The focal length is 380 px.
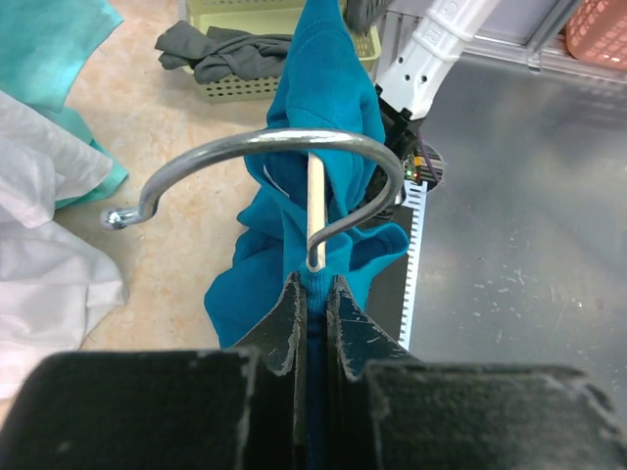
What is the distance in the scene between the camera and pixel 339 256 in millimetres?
154

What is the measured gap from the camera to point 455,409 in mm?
31

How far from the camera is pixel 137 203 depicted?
1.864 feet

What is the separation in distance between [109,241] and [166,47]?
0.954ft

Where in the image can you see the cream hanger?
(315, 196)

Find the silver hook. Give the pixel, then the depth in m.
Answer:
[260,146], 0.099 m

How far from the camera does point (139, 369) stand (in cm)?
3.3

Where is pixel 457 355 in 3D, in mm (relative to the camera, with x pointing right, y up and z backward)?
(190, -165, -523)

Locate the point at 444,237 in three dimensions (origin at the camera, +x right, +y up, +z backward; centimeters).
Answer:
(19.0, -0.3, -57.8)

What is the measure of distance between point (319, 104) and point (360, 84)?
2.7 centimetres

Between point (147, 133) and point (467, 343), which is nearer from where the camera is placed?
point (467, 343)

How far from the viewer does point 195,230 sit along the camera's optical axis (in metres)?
0.562

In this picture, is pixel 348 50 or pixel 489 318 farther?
pixel 489 318

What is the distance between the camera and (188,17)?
605 mm

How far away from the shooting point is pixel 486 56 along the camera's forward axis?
695 millimetres

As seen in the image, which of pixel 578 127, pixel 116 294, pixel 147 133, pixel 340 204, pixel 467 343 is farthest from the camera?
pixel 578 127

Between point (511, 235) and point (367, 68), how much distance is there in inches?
13.49

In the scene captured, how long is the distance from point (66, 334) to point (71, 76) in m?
0.318

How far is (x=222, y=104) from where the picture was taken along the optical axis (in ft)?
2.073
